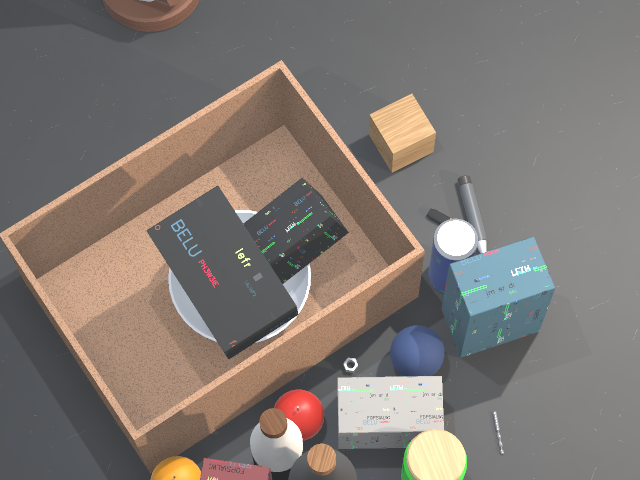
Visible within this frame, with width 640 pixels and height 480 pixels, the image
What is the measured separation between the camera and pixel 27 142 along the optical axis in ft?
7.208

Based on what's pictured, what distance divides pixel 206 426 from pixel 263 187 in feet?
1.096

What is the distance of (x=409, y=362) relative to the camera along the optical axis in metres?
2.026

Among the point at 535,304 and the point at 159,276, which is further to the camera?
the point at 159,276

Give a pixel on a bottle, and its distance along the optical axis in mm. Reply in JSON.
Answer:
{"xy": [276, 443], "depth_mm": 1857}

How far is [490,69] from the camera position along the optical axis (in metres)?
2.226

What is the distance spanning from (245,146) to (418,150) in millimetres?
225

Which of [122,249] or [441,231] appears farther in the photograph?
[122,249]

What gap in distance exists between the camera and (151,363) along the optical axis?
2.087 m

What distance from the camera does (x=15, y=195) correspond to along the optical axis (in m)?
2.171

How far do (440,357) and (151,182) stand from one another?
16.53 inches

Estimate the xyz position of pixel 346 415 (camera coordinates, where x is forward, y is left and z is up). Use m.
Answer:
(1.980, -0.031, -0.207)

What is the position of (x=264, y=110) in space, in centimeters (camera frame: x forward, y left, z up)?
(212.1, 7.0, 16.4)

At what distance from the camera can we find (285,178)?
217.2 centimetres

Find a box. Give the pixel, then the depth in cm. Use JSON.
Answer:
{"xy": [387, 410], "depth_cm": 198.2}

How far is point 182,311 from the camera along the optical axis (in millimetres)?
2057

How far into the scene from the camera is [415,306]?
211.2 cm

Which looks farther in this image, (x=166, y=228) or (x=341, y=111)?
(x=341, y=111)

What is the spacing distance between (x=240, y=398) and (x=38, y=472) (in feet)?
0.877
